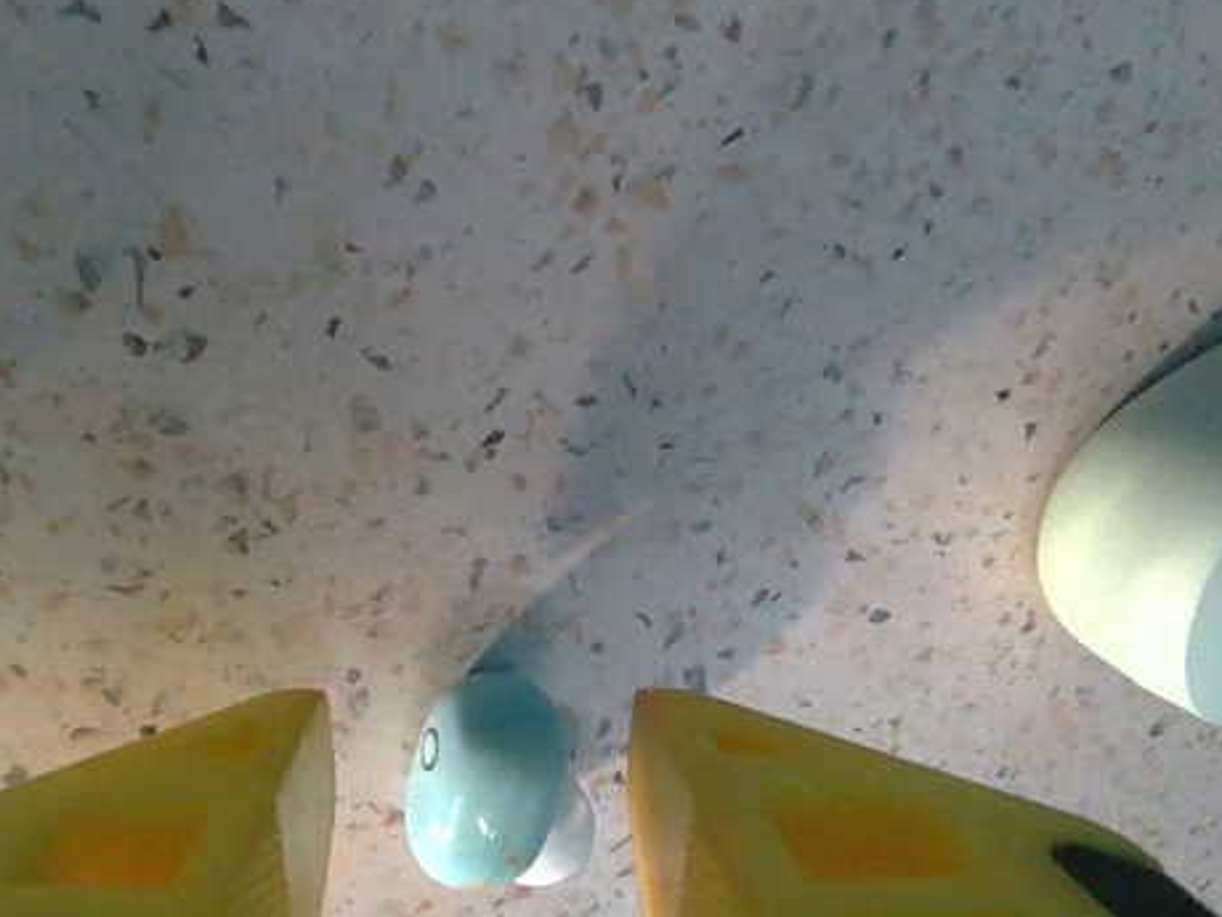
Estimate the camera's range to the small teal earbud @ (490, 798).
It's 3.9 in away.
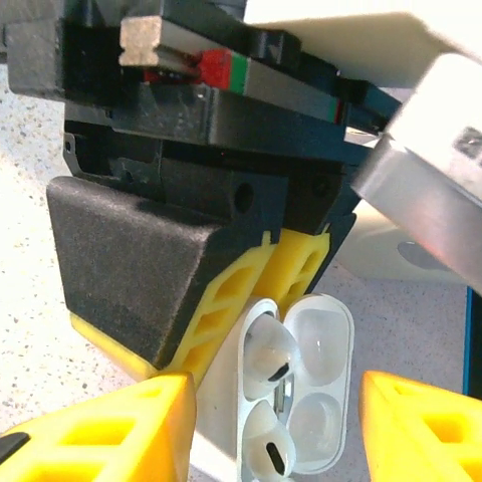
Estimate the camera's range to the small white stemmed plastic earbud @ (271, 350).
It's 4.2 in away.
